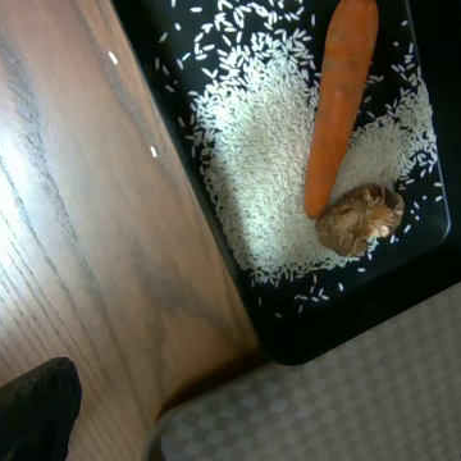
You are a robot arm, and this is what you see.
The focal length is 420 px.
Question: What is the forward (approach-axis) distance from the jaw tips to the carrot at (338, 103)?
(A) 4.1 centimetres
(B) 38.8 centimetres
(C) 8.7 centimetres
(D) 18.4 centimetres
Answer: D

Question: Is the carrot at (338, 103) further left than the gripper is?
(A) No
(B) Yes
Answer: A

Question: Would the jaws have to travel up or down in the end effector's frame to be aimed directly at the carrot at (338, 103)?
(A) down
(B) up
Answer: B

